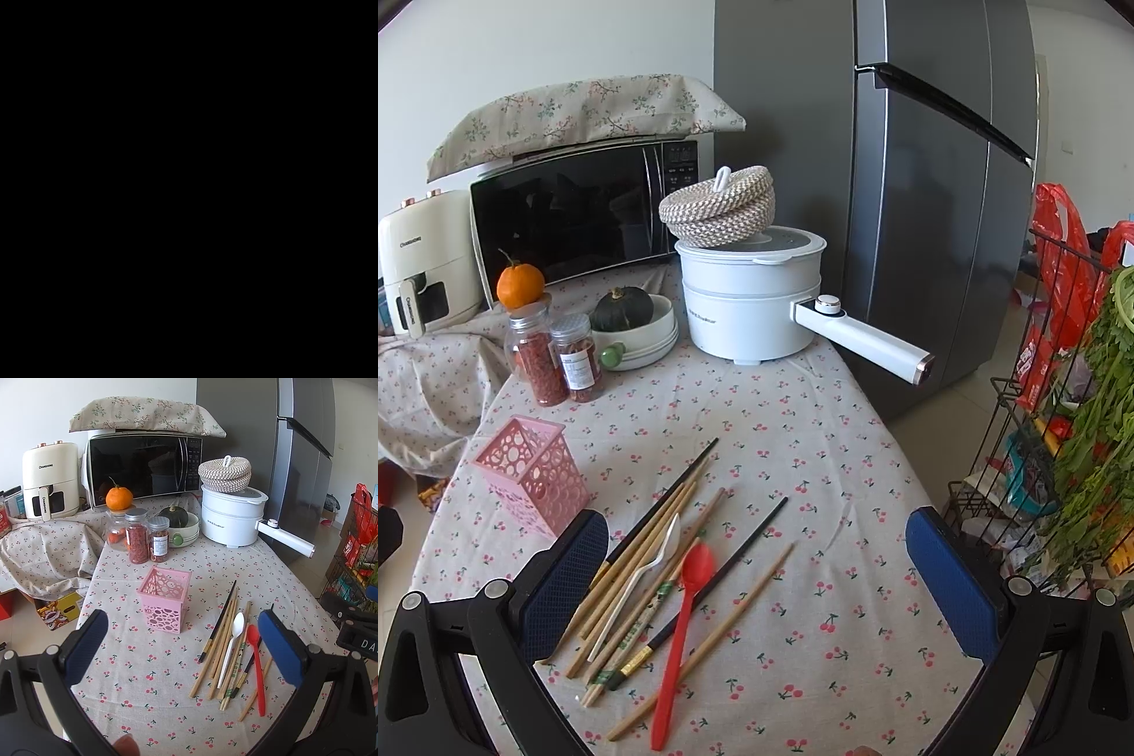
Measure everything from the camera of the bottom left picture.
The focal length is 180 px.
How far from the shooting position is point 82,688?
205mm

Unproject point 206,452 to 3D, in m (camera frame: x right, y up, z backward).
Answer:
(0.100, 0.611, -0.815)

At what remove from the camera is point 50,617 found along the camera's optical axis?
54.2 centimetres

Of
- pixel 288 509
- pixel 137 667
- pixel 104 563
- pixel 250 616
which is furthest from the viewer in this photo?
pixel 288 509

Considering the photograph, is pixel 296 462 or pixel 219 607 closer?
pixel 219 607

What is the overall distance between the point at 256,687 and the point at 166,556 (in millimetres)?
402

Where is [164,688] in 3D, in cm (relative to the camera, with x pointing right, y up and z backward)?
(-3.6, -19.5, -23.4)

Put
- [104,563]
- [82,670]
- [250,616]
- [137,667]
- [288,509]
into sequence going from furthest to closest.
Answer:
[288,509]
[104,563]
[250,616]
[137,667]
[82,670]

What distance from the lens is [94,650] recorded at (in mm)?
83

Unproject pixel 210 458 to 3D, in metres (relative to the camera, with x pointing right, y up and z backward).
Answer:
(0.121, 0.572, -0.812)

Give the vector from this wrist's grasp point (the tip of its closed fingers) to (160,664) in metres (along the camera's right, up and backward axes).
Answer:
(-0.042, -0.137, -0.140)

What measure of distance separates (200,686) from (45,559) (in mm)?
621

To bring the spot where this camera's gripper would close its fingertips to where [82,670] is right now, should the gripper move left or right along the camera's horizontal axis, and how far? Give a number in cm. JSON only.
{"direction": "left", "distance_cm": 4.8}

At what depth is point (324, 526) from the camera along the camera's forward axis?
196.6 centimetres

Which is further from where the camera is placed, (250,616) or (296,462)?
(296,462)

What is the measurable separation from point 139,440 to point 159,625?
57.3cm

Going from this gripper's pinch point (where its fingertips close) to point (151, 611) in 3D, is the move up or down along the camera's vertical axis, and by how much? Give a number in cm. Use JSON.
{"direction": "down", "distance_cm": 4.7}

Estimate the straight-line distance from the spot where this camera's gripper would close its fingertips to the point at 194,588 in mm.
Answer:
304

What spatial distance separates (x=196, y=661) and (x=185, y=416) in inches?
29.38

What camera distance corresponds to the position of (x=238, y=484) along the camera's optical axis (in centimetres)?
47.3

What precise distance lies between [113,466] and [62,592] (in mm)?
511

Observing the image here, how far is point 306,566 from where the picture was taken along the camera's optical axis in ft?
3.564

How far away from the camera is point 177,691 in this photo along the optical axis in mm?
232

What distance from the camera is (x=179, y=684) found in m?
0.243

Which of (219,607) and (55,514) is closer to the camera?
(219,607)

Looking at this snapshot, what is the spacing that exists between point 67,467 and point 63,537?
25.3 centimetres

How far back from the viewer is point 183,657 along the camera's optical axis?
0.939 feet
